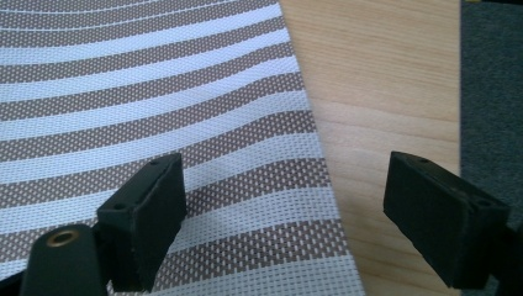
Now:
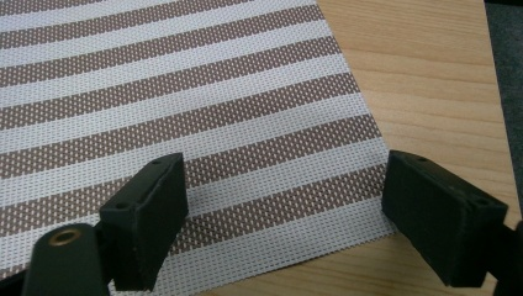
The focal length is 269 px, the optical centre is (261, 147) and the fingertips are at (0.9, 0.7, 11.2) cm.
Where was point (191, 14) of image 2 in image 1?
[179, 28]
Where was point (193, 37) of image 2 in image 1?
[184, 47]
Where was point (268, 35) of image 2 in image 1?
[243, 44]
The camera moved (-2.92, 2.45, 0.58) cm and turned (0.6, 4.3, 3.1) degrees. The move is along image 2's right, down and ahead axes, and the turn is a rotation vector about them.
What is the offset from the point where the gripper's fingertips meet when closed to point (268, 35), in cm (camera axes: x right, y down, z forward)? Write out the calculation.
In image 1: (243, 44)
Lens distortion: small
With the camera's turn undone = (243, 44) rotated by (-0.6, -4.3, -3.1) degrees = (217, 48)
Disparity in x = 217 - 268 = -51 px
Pixels from centre = 217 - 261 = -44 px
Depth = (focal length × move right - pixels from centre × move ahead) / disparity = (269 × (-2.92) - (-44) × 0.58) / (-51) = (-785.48 - (-25.52)) / (-51) = -759.96 / (-51) = 14.9 cm
Right of the camera = (x - centre x) × depth / focal length = (268 - 261) × 14.9 / 269 = 0.4 cm
Down from the camera = (y - centre y) × depth / focal length = (35 - 147) × 14.9 / 269 = -6.2 cm
Offset = (right, down, depth) - fingertips = (0.4, -6.2, 14.9) - (0.9, 0.7, 11.2) = (-0.5, -6.9, 3.7) cm
Would the fingertips close on that exact spot? no
